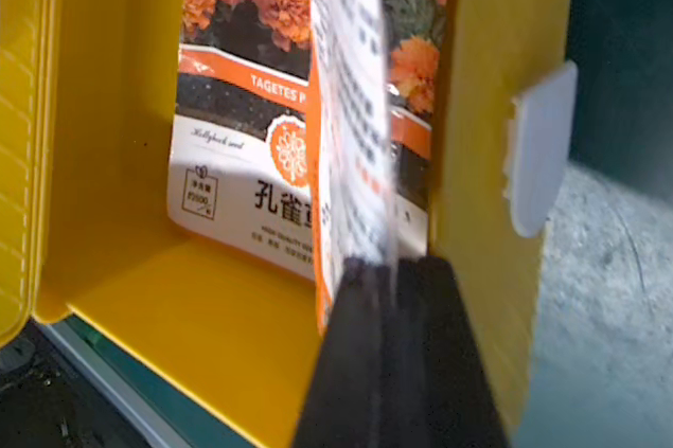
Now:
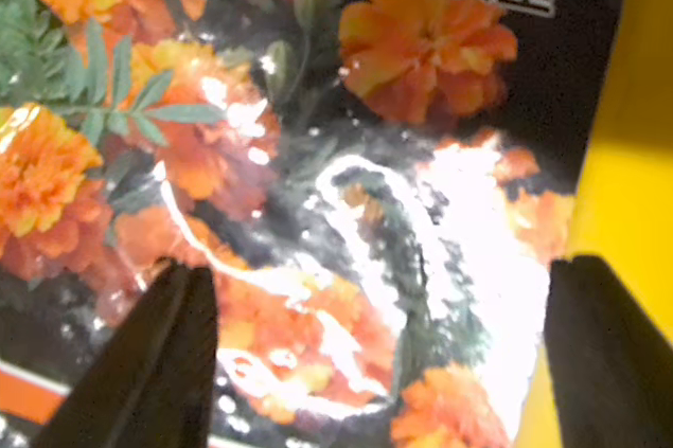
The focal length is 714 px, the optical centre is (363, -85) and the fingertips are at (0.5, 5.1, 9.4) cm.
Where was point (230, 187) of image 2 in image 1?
out of view
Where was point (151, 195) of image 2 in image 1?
out of view
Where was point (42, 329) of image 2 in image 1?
[238, 31]
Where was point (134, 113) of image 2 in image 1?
out of view
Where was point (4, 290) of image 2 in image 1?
[222, 12]
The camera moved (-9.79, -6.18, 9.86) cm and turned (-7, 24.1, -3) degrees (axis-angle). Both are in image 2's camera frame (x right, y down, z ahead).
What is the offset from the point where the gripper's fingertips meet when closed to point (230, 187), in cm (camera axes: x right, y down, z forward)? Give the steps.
In image 1: out of view, so can't triangulate
Estimated depth ~ 13.5 cm
Right of the camera ~ -2.5 cm
Down from the camera ~ 4.8 cm
Offset = (right, down, depth) - fingertips = (-2.5, 4.8, 13.5) - (0.5, 5.1, 9.4) = (-3.0, -0.3, 4.1) cm
Would closing now pinch that exact spot? no
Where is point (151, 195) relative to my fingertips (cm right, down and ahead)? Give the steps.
In image 1: out of view, so can't triangulate
Estimated depth ~ 13.7 cm
Right of the camera ~ -4.1 cm
Down from the camera ~ 5.0 cm
Offset = (right, down, depth) - fingertips = (-4.1, 5.0, 13.7) - (0.5, 5.1, 9.4) = (-4.6, -0.1, 4.3) cm
Would closing now pinch that exact spot? no
